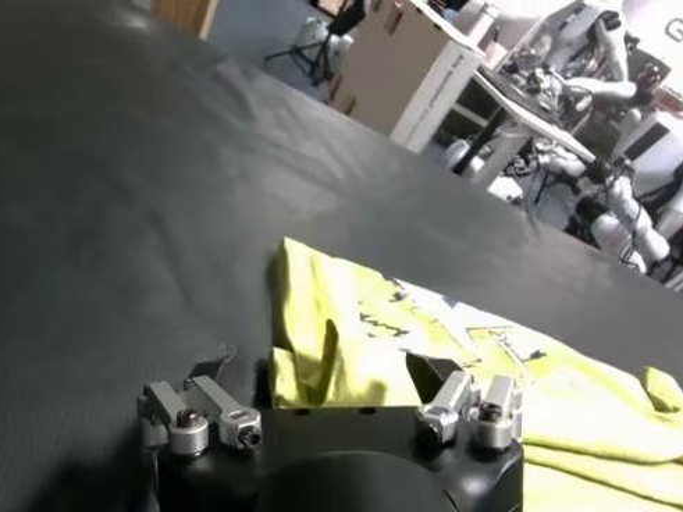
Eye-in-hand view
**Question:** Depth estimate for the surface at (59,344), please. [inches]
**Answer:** About 11.7 inches.

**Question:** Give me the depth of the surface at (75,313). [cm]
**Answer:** About 31.7 centimetres.

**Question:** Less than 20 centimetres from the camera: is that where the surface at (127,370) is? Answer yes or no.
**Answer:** No.

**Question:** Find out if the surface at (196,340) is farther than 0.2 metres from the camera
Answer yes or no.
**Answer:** Yes.

